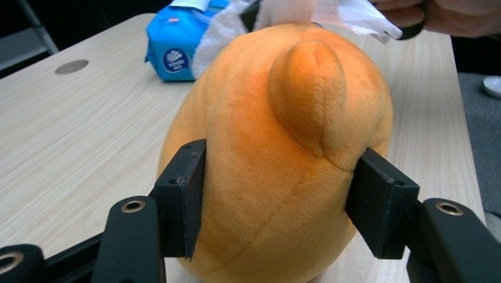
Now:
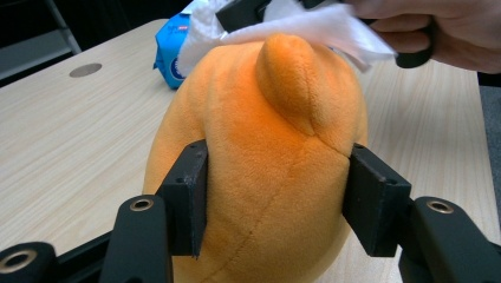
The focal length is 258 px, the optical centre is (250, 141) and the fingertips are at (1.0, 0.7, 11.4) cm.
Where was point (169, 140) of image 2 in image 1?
[183, 133]
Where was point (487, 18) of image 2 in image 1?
out of view
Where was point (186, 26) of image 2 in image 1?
[176, 18]
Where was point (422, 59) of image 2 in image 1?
[416, 31]
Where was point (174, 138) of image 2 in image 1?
[187, 132]
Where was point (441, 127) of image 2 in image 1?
[425, 100]
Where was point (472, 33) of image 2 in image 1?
[461, 4]
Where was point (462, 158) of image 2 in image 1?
[444, 130]
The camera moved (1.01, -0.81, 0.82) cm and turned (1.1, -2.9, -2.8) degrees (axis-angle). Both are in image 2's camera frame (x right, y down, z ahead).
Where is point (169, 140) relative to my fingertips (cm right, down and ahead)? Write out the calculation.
Match in image 1: (183, 133)
Lens distortion: small
Corrected for the turn = (183, 133) rotated by (-1.1, 2.9, 2.8) degrees = (197, 135)
Shift in x = 197 - 169 = 28 px
Pixels from centre = 197 - 250 = -53 px
Depth = (focal length * move right - pixels from centre * move ahead) / shift = (258 * 1.01 - (-53) * 0.82) / 28 = (260.58 - (-43.46)) / 28 = 304.04 / 28 = 10.9 cm
Right of the camera = (x - centre x) * depth / focal length = (169 - 250) * 10.9 / 258 = -3.4 cm
Down from the camera = (y - centre y) * depth / focal length = (140 - 141) * 10.9 / 258 = 0.0 cm
From the fingertips = (right, down, depth) - fingertips = (-3.4, 0.0, 10.9) - (1.0, 0.7, 11.4) = (-4.4, -0.7, -0.5) cm
Is that point where the fingertips would close? maybe
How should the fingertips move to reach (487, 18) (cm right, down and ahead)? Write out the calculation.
Match in image 1: out of view, so can't triangulate
Depth by eye ~ 13.8 cm
Right of the camera ~ 12.8 cm
Down from the camera ~ -6.7 cm
From the fingertips = (right, down, depth) - fingertips = (12.8, -6.7, 13.8) - (1.0, 0.7, 11.4) = (11.8, -7.4, 2.4) cm
Is that point where the fingertips would close? no
